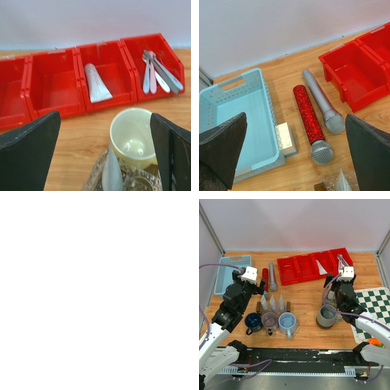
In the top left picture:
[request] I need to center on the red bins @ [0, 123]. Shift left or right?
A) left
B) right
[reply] A
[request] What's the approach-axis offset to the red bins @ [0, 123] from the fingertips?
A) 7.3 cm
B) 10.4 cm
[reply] B
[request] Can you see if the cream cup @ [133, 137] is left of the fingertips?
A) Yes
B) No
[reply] B
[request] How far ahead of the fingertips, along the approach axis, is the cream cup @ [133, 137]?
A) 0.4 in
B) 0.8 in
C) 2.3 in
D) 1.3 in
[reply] C
